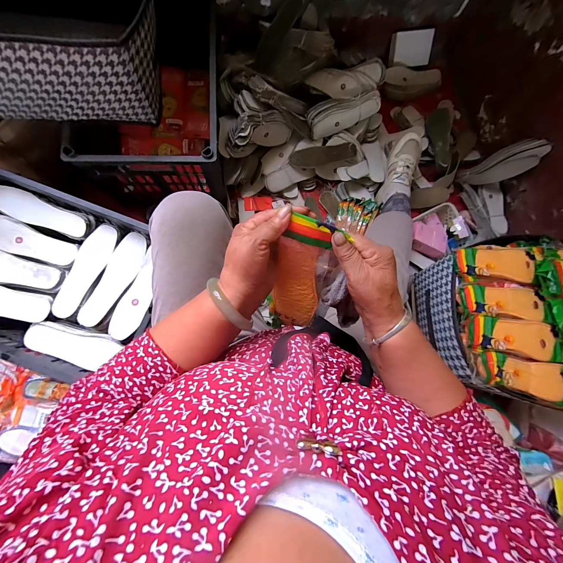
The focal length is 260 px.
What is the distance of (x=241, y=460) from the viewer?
17.0 centimetres

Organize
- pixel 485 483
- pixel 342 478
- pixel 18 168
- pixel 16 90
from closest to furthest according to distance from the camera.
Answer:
1. pixel 342 478
2. pixel 485 483
3. pixel 16 90
4. pixel 18 168

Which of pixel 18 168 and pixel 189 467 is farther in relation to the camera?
pixel 18 168

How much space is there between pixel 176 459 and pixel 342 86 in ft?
3.353

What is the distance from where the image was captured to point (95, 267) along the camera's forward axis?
1.925 ft

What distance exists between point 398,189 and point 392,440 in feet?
2.585

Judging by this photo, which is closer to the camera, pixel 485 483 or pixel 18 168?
pixel 485 483

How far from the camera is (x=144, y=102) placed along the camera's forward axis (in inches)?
21.56

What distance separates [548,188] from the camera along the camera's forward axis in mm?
818

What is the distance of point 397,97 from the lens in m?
1.010

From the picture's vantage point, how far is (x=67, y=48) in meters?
0.428

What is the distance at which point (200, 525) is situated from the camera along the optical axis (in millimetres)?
138

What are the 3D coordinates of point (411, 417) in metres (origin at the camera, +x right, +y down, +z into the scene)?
(0.114, 0.119, 0.226)

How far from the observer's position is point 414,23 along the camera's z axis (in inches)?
37.18

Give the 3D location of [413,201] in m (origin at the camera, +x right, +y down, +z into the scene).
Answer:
(0.469, -0.284, 0.913)

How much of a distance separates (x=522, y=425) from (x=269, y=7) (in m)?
1.384

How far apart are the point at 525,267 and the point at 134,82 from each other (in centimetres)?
89.8

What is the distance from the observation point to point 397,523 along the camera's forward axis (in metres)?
0.145

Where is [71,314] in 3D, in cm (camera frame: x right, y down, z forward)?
(-46.3, 7.3, 56.8)

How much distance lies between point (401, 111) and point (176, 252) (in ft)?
3.451

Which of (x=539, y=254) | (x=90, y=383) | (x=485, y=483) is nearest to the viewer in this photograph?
(x=485, y=483)

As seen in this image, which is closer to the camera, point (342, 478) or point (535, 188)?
point (342, 478)

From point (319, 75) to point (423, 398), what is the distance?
38.82 inches
